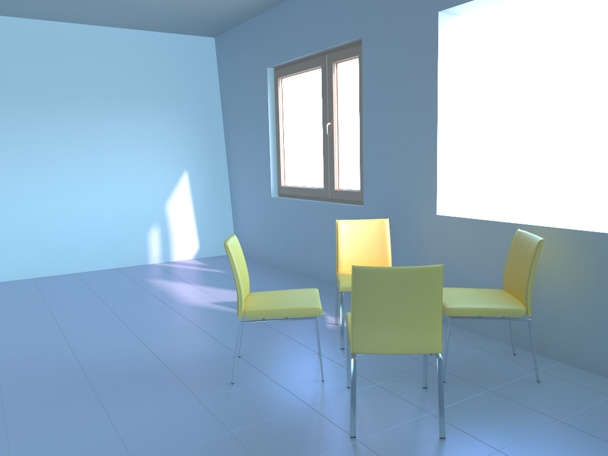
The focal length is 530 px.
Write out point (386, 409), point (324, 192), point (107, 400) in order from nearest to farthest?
point (386, 409), point (107, 400), point (324, 192)

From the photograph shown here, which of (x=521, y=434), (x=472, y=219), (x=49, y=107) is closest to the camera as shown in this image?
(x=521, y=434)

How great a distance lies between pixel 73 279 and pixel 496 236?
3.90 m

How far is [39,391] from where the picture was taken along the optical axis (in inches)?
102

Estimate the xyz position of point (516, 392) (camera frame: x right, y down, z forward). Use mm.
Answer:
(986, 765, 2446)

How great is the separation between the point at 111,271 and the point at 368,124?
3.10 m

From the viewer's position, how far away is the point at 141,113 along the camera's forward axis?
18.5 ft

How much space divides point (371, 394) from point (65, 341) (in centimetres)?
200

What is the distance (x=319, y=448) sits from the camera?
2.02m

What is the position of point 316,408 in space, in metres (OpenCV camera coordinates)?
(0.06, 0.80, 2.34)

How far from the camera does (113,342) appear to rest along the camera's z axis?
10.7 ft

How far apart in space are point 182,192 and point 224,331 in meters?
2.77

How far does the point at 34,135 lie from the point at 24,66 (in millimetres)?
658

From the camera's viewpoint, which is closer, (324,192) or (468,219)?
(468,219)

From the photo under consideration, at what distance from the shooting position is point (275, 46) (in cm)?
497

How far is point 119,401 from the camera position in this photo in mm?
2466

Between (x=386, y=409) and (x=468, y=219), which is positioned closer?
(x=386, y=409)

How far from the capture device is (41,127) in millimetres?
5127

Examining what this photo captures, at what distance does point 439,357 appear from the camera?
2.08 metres

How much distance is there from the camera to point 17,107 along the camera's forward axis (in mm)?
5025

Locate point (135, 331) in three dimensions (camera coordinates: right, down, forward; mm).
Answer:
(-1114, 679, 3472)

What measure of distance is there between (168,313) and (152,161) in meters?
2.36
